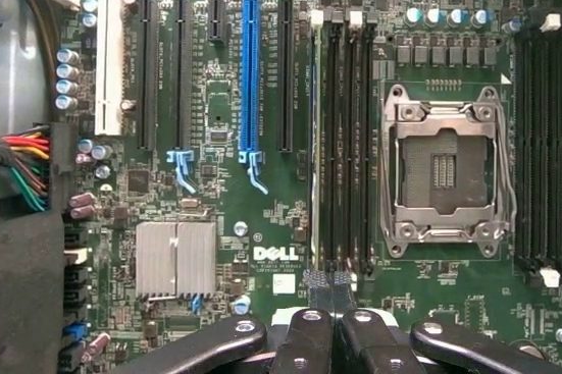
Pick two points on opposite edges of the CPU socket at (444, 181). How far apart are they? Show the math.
True size ≈ 8.4 cm
Edges: (444, 101), (444, 243)
Size in the image = 243 - 101 = 142 px
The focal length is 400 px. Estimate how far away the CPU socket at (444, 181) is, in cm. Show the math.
Distance = focal length × true size / size in the image = 400 × 8.4 / 142 = 23.7 cm
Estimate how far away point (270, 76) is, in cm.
24.1
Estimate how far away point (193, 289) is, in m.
0.230
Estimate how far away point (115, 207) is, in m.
0.238
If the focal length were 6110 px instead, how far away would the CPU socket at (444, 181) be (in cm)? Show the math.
Distance = focal length × true size / size in the image = 6110 × 8.4 / 142 = 361.4 cm
